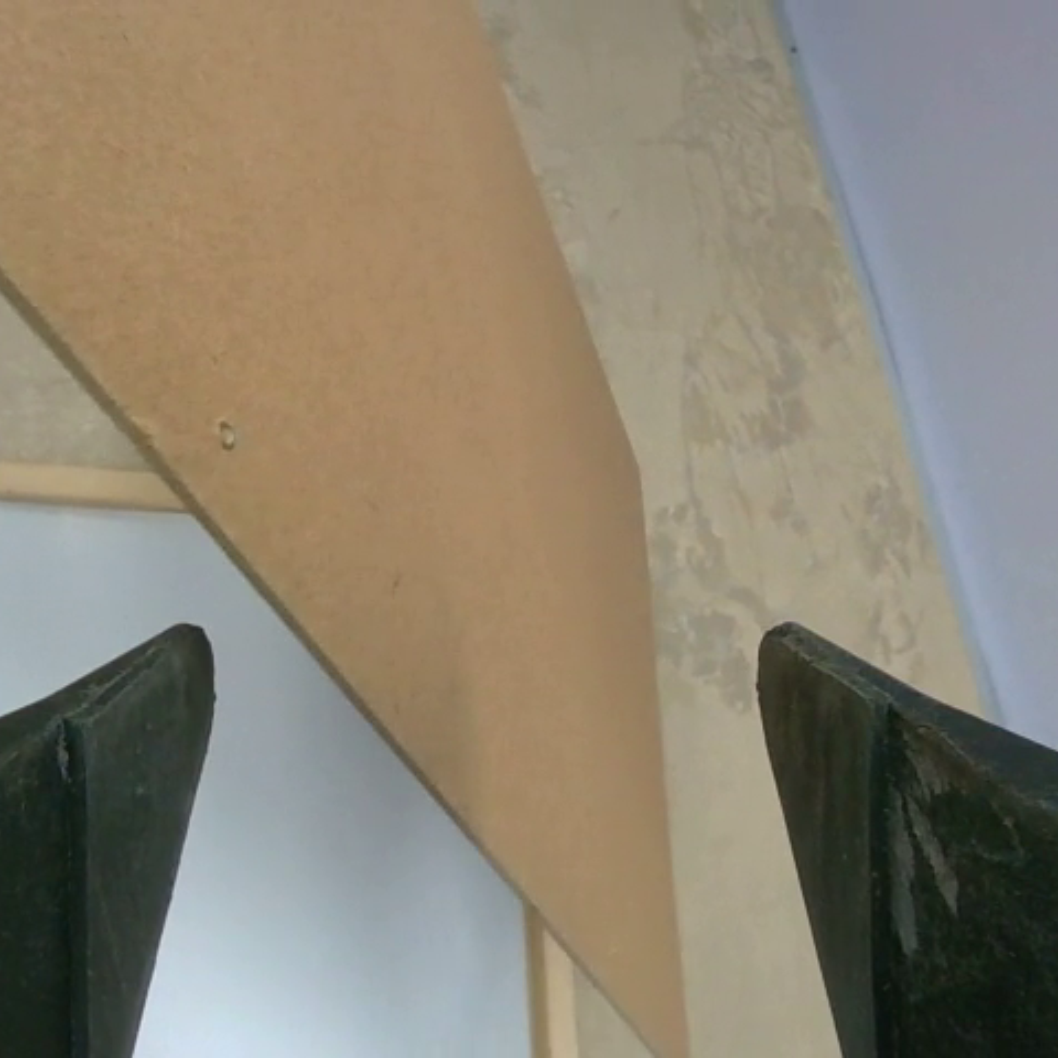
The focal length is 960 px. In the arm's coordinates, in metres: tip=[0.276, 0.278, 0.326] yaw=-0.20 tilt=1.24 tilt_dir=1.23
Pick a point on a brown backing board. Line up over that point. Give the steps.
Brown backing board: pixel (228, 181)
Going straight down, the gripper lands at: (430, 674)
Offset right in the picture ≈ -0.047 m
Offset up in the picture ≈ 0.064 m
Picture right, in the arm's axes = (cos(yaw), sin(yaw)) = (cos(-0.20), sin(-0.20)) = (0.980, -0.199)
Picture up, in the arm's axes = (-sin(yaw), cos(yaw)) = (0.199, 0.980)
Move = offset right × picture right + offset up × picture up = -0.047 × (0.980, -0.199) + 0.064 × (0.199, 0.980) = (-0.033, 0.072) m
Goal = tip + move = (0.276, 0.278) + (-0.033, 0.072) = (0.243, 0.350) m
Length of the move = √((-0.033)² + 0.072²) = 0.079 m
Already lined up (within 0.02 m)? 0.079 ≥ 0.02, so no
